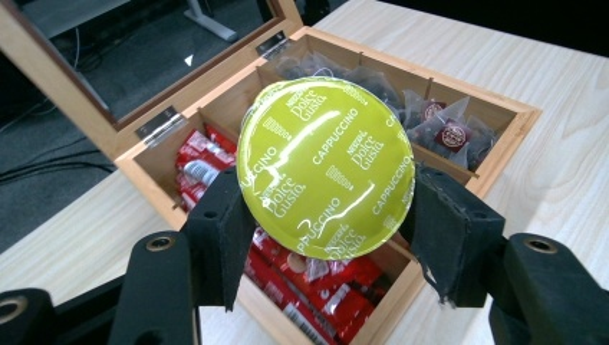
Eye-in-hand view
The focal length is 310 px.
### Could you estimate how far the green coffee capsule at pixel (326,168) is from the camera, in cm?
I'd estimate 8.3 cm.

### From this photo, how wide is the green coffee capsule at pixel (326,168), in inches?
Probably around 2.0 in.

